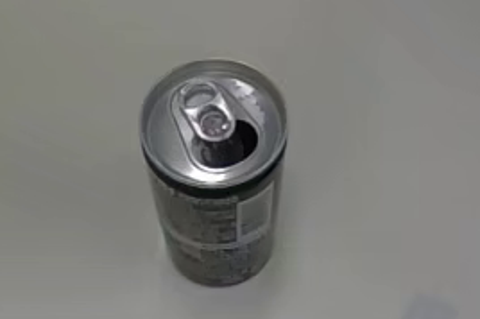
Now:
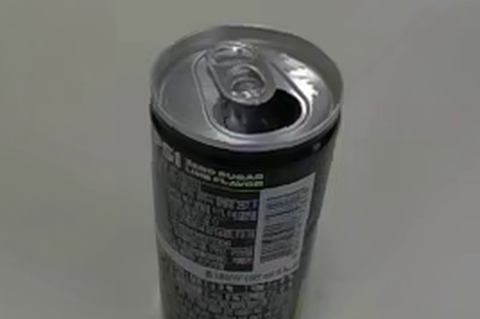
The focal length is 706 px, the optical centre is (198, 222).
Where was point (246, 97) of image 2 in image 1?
[215, 134]
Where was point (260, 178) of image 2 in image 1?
[235, 198]
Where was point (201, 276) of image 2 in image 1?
[199, 247]
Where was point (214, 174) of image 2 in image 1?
[201, 200]
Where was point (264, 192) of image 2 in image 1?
[239, 204]
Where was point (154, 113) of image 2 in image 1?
[148, 157]
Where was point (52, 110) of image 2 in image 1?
[32, 76]
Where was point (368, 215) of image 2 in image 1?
[318, 137]
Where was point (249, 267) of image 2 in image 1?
[234, 240]
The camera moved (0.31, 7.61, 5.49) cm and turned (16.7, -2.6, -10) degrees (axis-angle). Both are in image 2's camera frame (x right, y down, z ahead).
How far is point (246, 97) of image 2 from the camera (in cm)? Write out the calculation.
In image 1: (215, 134)
Lens distortion: small
With the camera's turn undone = (215, 134) rotated by (-16.7, 2.6, 10) degrees = (244, 348)
Parallax in y = 348 − 97 = 251 px
Pixels from centre = 348 − 222 = 126 px
Depth = (focal length × move down − pixels from centre × move ahead) / parallax = (706 × 7.61 − 126 × 5.49) / 251 = (5372.66 − 691.74) / 251 = 4680.92 / 251 = 18.6 cm
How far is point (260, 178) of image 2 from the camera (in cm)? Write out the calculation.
In image 1: (235, 198)
Lens distortion: small
With the camera's turn undone = (235, 198) rotated by (-16.7, 2.6, 10) degrees = (254, 417)
Parallax in y = 417 − 178 = 239 px
Pixels from centre = 417 − 222 = 195 px
Depth = (focal length × move down − pixels from centre × move ahead) / parallax = (706 × 7.61 − 195 × 5.49) / 239 = (5372.66 − 1070.55) / 239 = 4302.11 / 239 = 18.0 cm
